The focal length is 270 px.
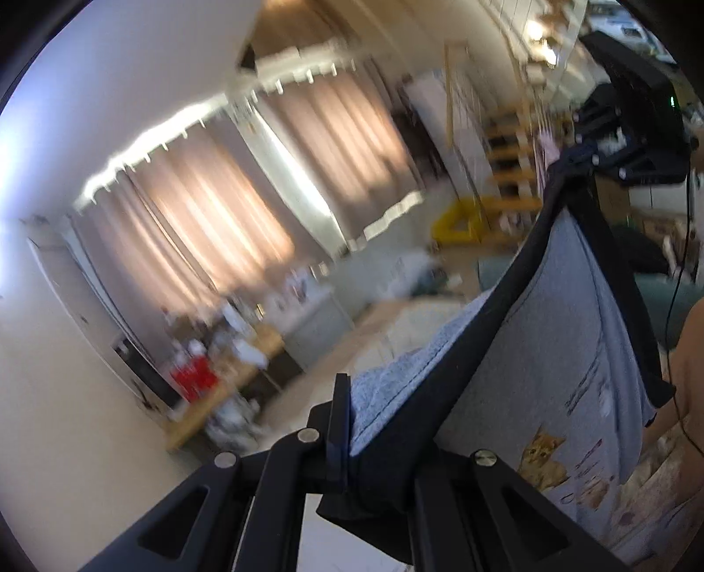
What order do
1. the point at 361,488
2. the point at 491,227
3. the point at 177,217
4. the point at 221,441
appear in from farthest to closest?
the point at 491,227 > the point at 177,217 > the point at 221,441 > the point at 361,488

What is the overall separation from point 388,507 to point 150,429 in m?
1.564

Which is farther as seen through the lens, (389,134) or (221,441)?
(389,134)

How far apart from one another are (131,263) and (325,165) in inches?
65.20

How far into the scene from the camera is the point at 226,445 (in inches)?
40.53

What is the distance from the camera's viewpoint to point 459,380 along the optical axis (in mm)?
81

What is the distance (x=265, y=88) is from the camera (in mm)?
1586

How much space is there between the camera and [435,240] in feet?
8.245

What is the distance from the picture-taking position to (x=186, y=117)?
1336 millimetres

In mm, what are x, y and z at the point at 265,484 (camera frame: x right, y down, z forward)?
(-24, 49, 61)

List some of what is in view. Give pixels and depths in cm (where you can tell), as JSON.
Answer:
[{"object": "wooden rack", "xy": [515, 154], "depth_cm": 167.2}, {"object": "grey T-shirt", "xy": [555, 335]}]

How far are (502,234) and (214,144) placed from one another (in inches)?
88.90

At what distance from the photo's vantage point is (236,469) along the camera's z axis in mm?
67

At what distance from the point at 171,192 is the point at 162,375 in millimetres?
1195

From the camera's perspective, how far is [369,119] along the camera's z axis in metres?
2.137

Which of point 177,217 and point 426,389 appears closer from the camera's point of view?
point 426,389

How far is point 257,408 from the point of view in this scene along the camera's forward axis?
122.9cm

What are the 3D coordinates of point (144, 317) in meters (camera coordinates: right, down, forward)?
(-1.406, 0.075, 1.430)
